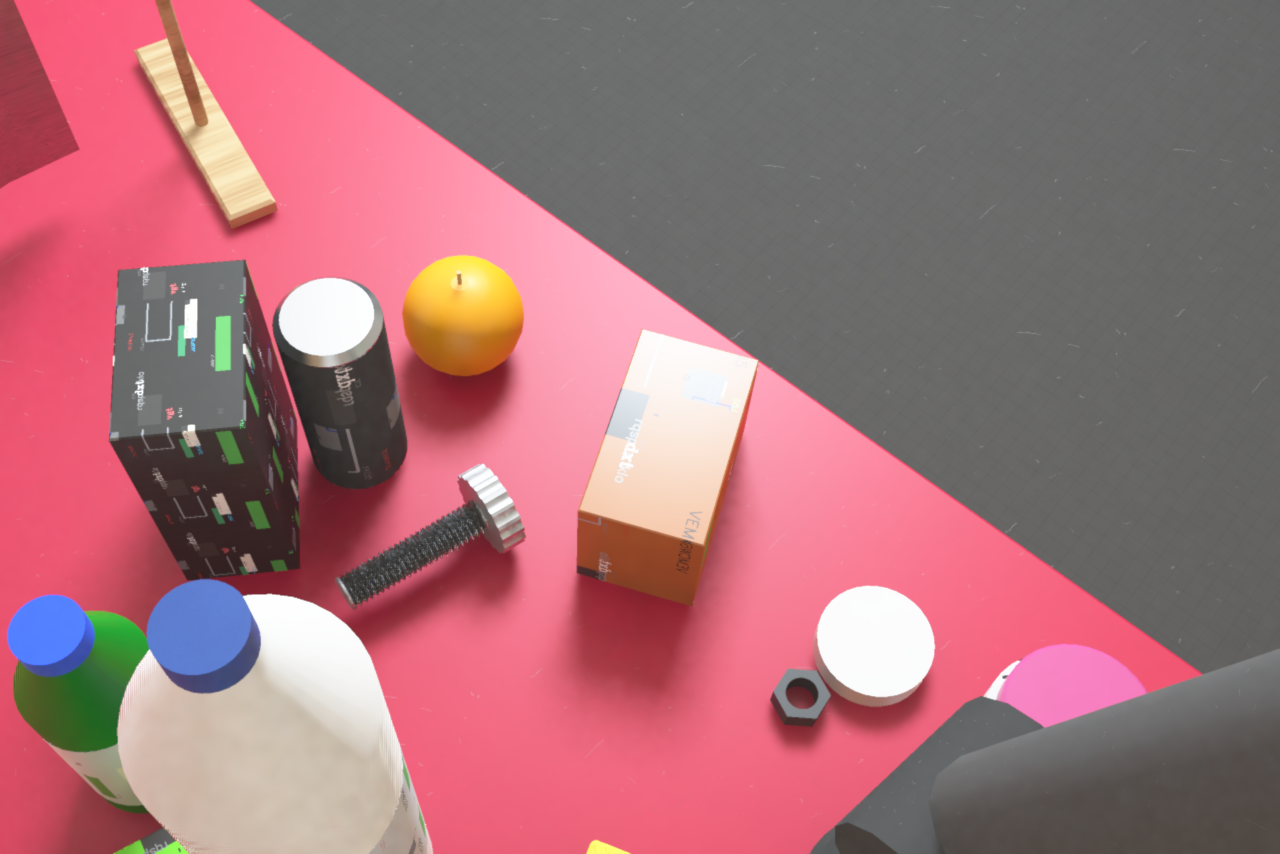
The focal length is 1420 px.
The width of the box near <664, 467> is 3 in.
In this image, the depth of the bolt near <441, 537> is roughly 29 in.
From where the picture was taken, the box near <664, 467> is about 28 in away.
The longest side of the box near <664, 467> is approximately 5 in.
